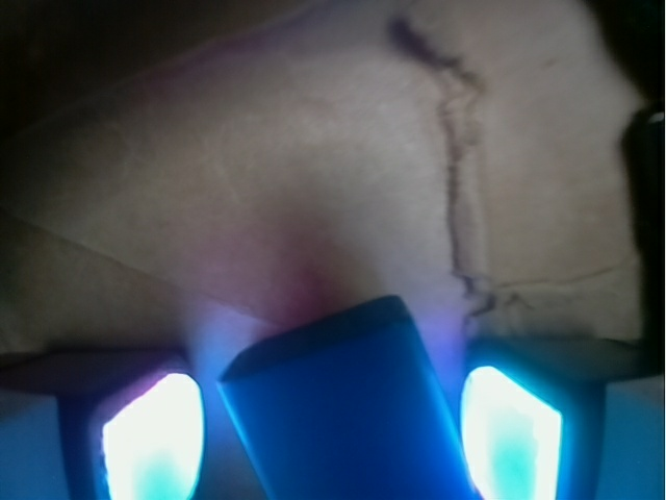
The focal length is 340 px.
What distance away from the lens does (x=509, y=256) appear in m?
0.082

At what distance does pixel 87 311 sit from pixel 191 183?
4.2 cm

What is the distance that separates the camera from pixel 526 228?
80 millimetres

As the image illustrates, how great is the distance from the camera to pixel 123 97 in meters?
0.076

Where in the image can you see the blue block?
[343, 417]

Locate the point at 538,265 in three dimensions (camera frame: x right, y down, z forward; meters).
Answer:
(0.055, 0.002, 0.082)

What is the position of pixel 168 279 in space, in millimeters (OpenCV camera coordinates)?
(-36, 6, 83)

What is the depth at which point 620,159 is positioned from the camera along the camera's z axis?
76 mm

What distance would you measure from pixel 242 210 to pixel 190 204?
1.2 cm

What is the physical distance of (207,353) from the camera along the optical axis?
86 mm

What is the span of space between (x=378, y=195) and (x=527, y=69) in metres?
0.043

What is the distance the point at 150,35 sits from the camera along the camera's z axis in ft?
0.243

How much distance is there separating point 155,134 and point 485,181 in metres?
0.078

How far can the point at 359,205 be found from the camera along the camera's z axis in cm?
8.1

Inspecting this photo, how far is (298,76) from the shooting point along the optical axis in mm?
76
